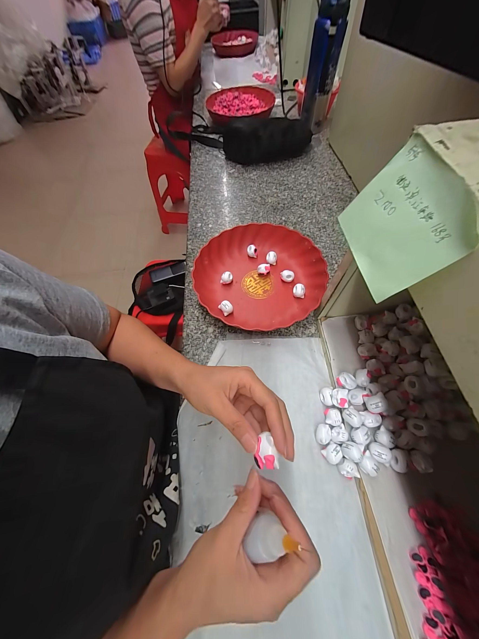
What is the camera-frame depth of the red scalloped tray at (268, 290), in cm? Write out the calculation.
Edge pixels: (191, 277), (328, 277)
True span parallel to the image plane ≈ 26.6 cm
Span in the image = 328 − 191 = 137 px
Focal length ≈ 210 px
Depth = focal length × true span / span in the image = 210 × 26.6 / 137 = 40.8 cm
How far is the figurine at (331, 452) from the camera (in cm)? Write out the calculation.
Edge pixels: (326, 445), (340, 461)
True span parallel to the image plane ≈ 2.8 cm
Span in the image = √((340 − 326)² + (461 − 445)²) = 21 px
Depth = focal length × true span / span in the image = 210 × 2.8 / 21 = 28.0 cm
